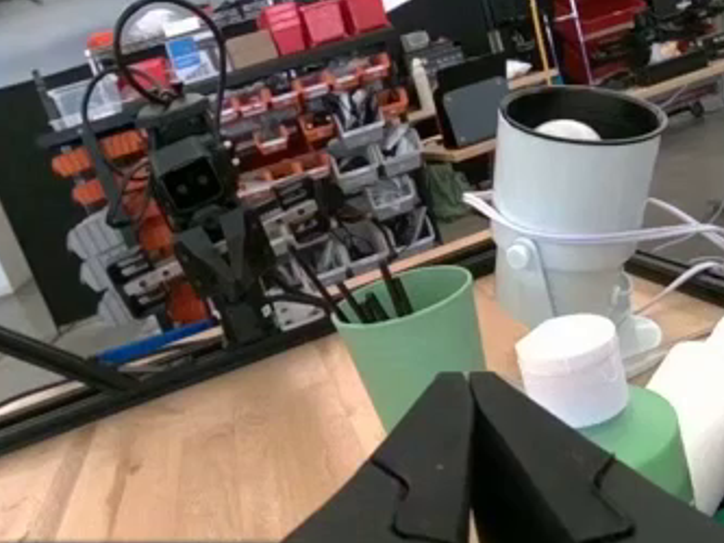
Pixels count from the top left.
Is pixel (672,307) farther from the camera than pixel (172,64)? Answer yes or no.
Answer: no
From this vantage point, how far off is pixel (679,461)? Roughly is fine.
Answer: Roughly 0.19 m from the viewpoint.
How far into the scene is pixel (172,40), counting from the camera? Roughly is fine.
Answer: About 2.25 m from the camera.
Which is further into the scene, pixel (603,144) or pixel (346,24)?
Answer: Pixel (346,24) lies farther out.
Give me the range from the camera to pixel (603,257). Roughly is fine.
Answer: The depth is 0.46 m.
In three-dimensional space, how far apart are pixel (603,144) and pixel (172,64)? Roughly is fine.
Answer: Just about 2.07 m.
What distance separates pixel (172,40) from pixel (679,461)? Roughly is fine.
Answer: About 2.30 m, straight-line.
